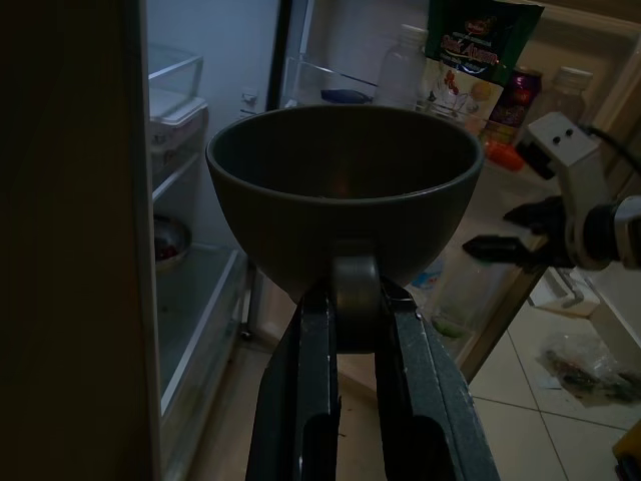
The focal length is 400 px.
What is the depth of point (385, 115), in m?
0.176
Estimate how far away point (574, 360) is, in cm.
108.2
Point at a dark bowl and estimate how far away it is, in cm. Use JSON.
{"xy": [307, 179], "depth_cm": 19.2}
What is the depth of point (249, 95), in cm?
69.0
